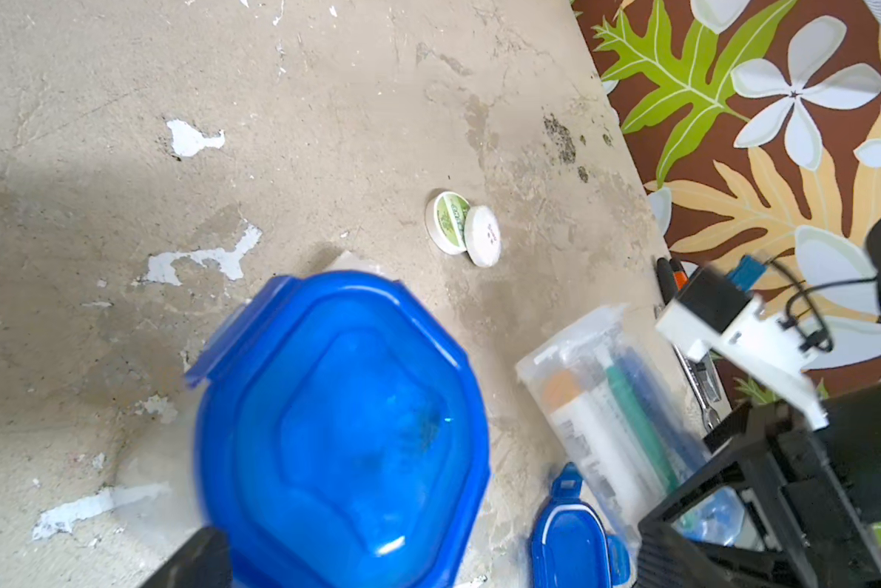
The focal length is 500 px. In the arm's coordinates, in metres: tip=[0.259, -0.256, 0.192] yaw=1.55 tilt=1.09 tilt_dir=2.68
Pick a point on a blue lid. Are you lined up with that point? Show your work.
Blue lid: pixel (345, 440)
Going straight down, the gripper lands at: (351, 552)
Offset right in the image: about -0.004 m
Offset up in the image: about 0.024 m
Image right, in the arm's axes = (cos(yaw), sin(yaw)) = (cos(1.55), sin(1.55)) = (0.021, 1.000)
Image up, in the arm's axes = (-sin(yaw), cos(yaw)) = (-1.000, 0.021)
Move = offset right * image right + offset up * image up = -0.004 * (0.021, 1.000) + 0.024 * (-1.000, 0.021) = (-0.024, -0.003) m
Target = tip + move = (0.259, -0.256) + (-0.024, -0.003) = (0.235, -0.259) m
Length of the move = sqrt((-0.024)^2 + (-0.003)^2) = 0.024 m
Lined up (within 0.02 m)? 0.024 >= 0.02, so no
